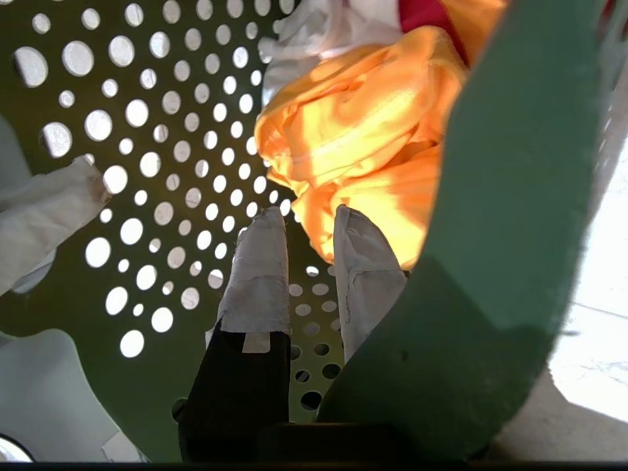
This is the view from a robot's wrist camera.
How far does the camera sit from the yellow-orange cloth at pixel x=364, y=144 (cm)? Close to 24.1 centimeters.
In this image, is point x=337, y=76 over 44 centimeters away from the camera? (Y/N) N
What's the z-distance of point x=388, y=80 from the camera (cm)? Estimated at 22.0 centimeters.
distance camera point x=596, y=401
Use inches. 16.3 inches, roughly.
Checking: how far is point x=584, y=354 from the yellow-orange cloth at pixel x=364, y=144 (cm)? About 31.3 centimeters.
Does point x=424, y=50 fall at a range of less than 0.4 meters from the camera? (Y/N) Y
